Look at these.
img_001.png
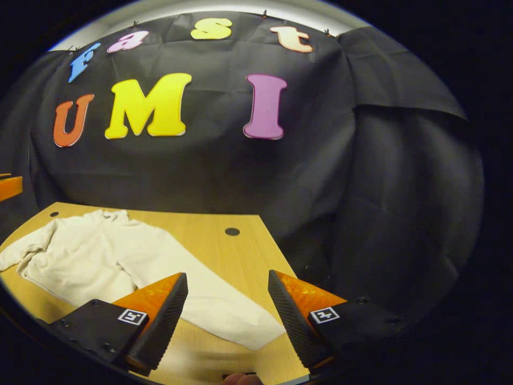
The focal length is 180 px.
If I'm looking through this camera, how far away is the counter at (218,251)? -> It's 463 mm away.
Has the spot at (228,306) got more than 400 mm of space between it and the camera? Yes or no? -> No.
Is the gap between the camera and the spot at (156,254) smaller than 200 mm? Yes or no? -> No.
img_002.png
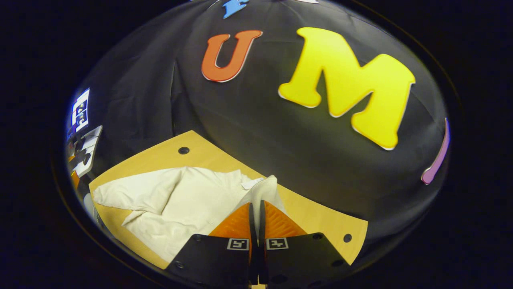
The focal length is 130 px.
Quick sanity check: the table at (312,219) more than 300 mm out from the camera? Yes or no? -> Yes.
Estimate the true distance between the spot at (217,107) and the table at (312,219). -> That's roughly 626 mm.
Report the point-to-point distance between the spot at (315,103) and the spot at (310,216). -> Around 432 mm.
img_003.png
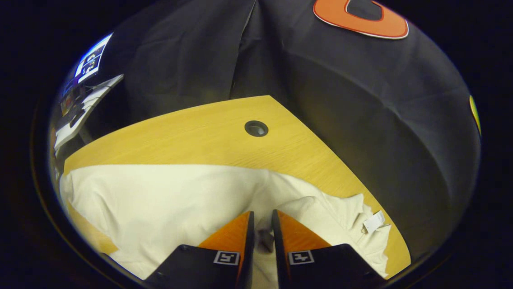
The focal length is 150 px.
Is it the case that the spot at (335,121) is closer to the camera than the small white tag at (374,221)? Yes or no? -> No.
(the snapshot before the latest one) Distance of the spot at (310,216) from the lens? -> About 383 mm from the camera.
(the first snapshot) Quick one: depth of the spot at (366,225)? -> It's roughly 518 mm from the lens.
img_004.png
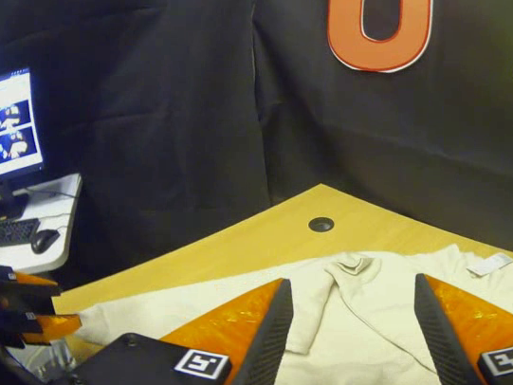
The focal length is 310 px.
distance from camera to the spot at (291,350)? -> Around 352 mm.
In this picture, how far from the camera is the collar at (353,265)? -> I'd estimate 464 mm.
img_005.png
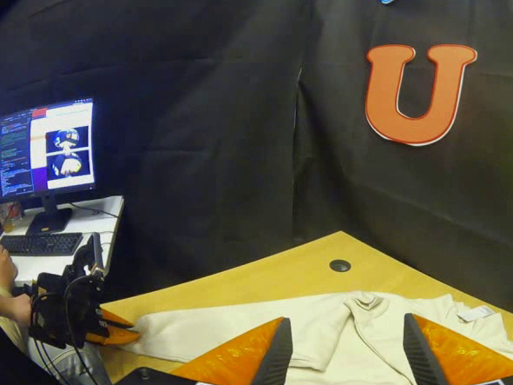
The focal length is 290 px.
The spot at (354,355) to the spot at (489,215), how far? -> Somewhere around 416 mm.
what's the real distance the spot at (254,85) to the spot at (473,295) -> It's about 972 mm.
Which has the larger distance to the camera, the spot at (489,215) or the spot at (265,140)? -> My answer is the spot at (265,140).
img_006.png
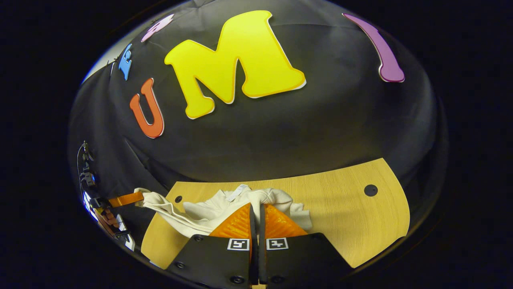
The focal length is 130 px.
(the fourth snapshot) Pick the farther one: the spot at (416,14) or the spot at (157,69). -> The more distant is the spot at (157,69).
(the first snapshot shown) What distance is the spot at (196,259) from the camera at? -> Around 401 mm.
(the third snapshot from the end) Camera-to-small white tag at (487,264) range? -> 398 mm from the camera.
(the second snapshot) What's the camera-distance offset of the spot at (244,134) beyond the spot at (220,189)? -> My estimate is 84 mm.
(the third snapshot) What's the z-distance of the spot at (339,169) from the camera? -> Looks like 283 mm.
